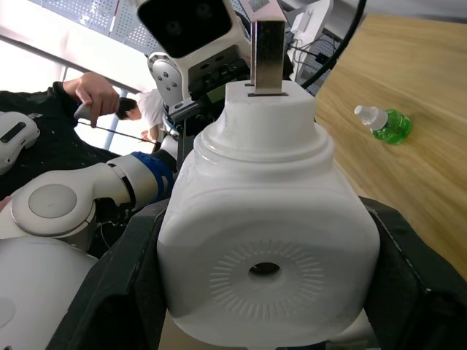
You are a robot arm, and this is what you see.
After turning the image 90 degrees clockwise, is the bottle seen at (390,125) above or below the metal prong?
below
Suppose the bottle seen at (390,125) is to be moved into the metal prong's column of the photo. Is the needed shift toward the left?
yes
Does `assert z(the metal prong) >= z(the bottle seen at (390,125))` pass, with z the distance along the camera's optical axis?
no
